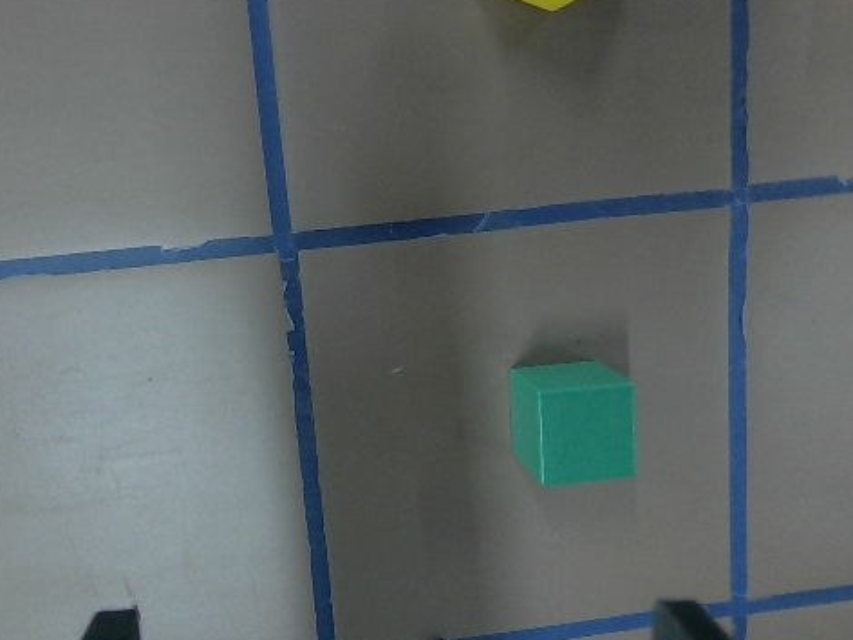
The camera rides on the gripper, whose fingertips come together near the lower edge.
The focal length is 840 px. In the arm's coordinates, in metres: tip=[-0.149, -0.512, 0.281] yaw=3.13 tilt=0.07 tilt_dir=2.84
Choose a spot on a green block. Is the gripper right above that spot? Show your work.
Green block: at (575, 409)
Spot straight below the gripper: (313, 361)
Gap right in the picture ≈ 0.123 m
Gap up in the picture ≈ -0.020 m
Picture right, in the arm's axes = (cos(yaw), sin(yaw)) = (cos(3.13), sin(3.13)) = (-1.000, 0.012)
Picture up, in the arm's axes = (-sin(yaw), cos(yaw)) = (-0.012, -1.000)
Move = gap right × picture right + gap up × picture up = 0.123 × (-1.000, 0.012) + (-0.020) × (-0.012, -1.000) = (-0.123, 0.021) m
Goal = tip + move = (-0.149, -0.512) + (-0.123, 0.021) = (-0.272, -0.491) m
Length of the move = √((-0.123)² + 0.021²) = 0.125 m
Lined up (within 0.02 m)? 0.125 ≥ 0.02, so no
